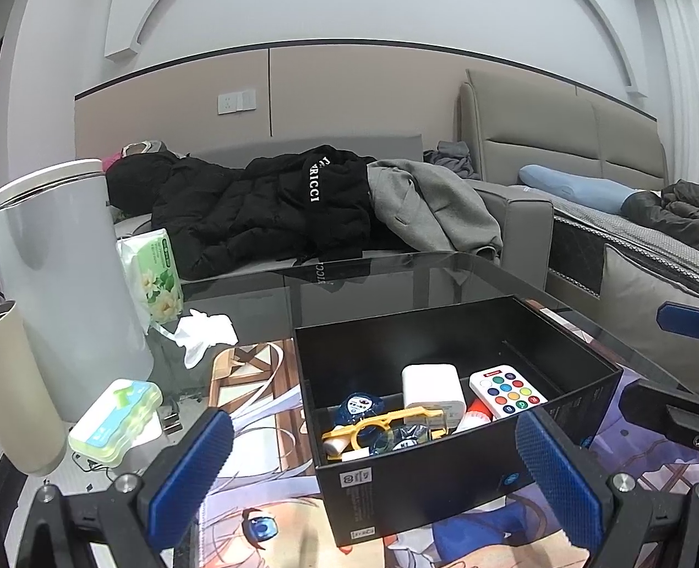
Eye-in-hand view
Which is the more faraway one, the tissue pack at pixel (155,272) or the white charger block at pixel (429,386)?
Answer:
the tissue pack
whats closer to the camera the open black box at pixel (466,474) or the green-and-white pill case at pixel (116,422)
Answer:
the open black box
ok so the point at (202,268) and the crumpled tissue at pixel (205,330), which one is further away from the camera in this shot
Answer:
the point at (202,268)
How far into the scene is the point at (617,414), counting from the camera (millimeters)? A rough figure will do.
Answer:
194 mm
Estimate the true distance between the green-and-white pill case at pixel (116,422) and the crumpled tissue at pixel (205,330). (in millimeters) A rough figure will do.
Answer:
175 mm
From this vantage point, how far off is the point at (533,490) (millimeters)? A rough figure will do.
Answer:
154 mm
